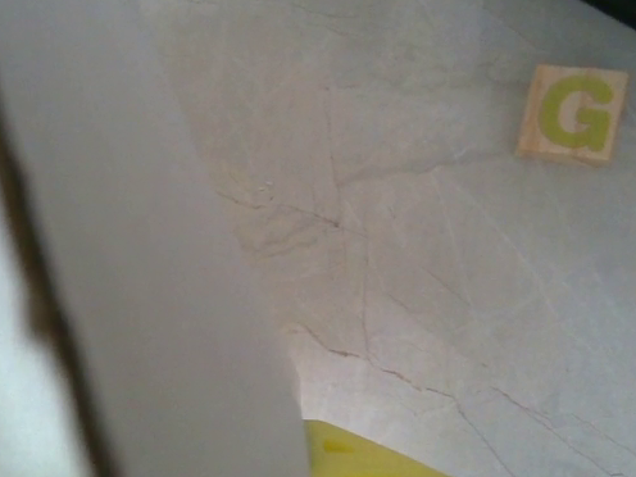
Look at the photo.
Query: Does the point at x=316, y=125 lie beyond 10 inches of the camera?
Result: No.
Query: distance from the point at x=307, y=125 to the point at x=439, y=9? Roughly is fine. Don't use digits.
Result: Three inches.
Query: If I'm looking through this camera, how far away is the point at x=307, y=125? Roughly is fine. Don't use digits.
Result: Nine inches.
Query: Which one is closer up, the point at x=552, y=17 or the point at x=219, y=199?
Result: The point at x=552, y=17.
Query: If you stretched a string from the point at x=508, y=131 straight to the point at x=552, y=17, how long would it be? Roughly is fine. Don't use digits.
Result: Two inches.
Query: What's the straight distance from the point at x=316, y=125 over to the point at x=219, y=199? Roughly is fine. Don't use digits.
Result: Two inches.
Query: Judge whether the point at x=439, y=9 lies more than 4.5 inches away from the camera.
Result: Yes.
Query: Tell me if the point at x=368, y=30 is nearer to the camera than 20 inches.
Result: Yes.
